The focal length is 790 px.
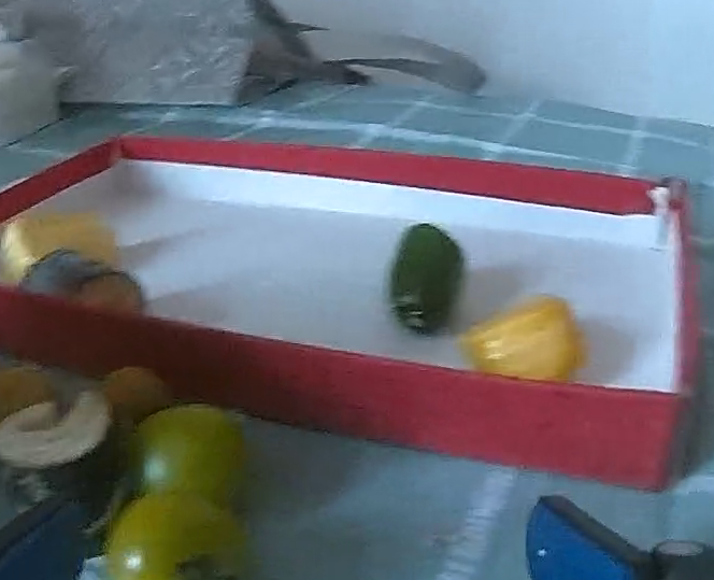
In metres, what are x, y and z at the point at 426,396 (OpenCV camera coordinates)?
(0.020, 0.031, 0.234)

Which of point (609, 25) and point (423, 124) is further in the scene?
point (609, 25)

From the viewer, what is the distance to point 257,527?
215 mm

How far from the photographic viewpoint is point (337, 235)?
0.40 m

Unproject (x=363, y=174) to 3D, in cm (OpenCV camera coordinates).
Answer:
(0.4, -6.0, 41.7)

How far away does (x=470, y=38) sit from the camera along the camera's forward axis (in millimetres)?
839

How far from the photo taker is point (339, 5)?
88.1cm

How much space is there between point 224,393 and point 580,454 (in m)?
0.12

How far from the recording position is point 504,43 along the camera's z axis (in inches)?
32.62

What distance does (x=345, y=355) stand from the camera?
9.30 inches

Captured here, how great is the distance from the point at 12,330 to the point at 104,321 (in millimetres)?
51

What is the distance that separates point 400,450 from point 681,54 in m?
0.67

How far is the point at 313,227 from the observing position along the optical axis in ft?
1.33

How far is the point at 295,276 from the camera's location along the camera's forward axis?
35.8cm

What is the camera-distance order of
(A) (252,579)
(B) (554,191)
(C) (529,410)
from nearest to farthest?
(A) (252,579), (C) (529,410), (B) (554,191)

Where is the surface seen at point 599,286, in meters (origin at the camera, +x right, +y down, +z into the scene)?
(0.107, -0.002, 0.342)

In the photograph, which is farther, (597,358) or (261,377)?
(597,358)

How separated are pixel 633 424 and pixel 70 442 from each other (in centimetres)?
15.4

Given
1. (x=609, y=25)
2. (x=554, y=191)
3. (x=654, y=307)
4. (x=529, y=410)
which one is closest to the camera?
(x=529, y=410)

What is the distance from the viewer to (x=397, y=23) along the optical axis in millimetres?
864

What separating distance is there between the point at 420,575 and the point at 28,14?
2.075 feet

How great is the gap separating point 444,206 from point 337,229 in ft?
0.18

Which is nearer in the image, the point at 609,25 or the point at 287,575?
the point at 287,575
